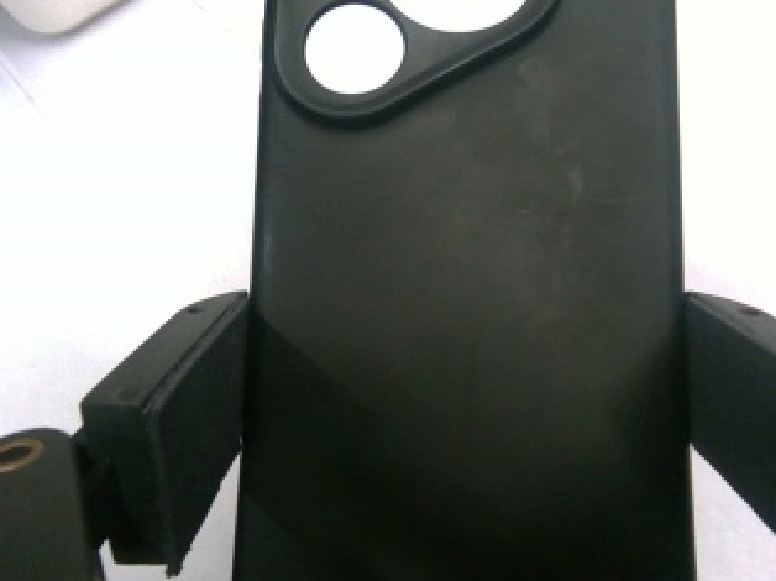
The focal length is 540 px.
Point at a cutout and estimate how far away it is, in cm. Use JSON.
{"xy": [357, 43], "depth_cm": 8.4}
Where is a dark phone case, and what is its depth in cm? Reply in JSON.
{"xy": [465, 463], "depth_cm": 7.9}
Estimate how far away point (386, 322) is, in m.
0.081
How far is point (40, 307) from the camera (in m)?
0.209
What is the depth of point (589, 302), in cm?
8.0
